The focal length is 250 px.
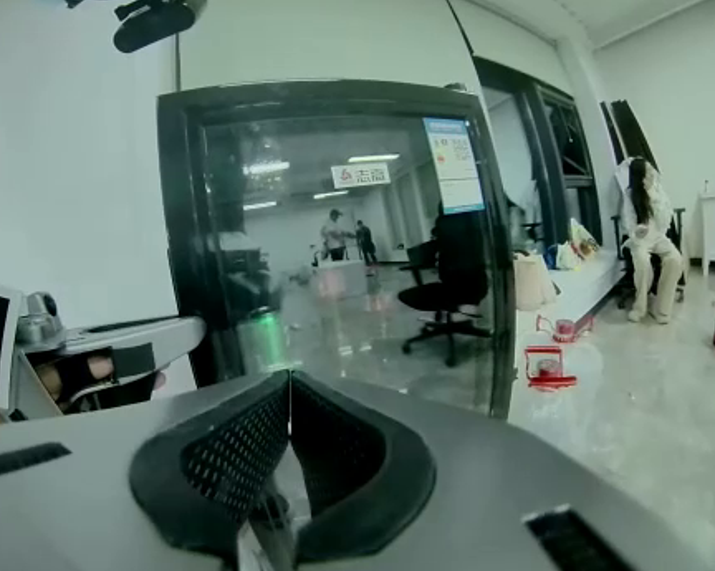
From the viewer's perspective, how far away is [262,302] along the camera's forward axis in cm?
20.9

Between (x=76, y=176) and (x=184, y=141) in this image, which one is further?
(x=76, y=176)

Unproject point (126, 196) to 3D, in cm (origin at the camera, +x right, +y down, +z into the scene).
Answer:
(-72.3, -27.5, 54.3)

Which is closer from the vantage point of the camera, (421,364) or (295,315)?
(295,315)

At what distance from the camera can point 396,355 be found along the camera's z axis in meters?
0.273

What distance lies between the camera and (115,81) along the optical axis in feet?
1.422

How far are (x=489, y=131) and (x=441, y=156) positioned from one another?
0.341 feet

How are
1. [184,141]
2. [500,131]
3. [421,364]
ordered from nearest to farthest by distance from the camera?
[184,141] → [421,364] → [500,131]

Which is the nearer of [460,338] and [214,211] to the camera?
[214,211]

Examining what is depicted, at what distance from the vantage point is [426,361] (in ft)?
0.923

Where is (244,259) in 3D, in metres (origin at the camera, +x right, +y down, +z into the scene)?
(-0.097, -0.022, 0.198)

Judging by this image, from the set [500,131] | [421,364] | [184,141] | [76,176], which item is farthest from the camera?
[500,131]

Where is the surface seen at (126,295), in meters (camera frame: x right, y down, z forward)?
(-0.731, 0.055, 0.590)

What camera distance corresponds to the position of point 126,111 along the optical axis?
48.4cm

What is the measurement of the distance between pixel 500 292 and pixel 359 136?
10.04 inches

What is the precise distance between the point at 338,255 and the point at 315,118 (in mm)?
136

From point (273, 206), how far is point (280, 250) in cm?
4.1

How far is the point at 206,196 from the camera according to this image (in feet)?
0.578

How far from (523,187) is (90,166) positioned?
108.53 inches

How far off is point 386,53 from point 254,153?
141.1 cm

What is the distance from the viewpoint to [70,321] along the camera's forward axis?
50.2cm

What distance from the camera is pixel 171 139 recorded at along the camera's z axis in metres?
0.153

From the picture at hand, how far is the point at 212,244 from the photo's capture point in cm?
18.4
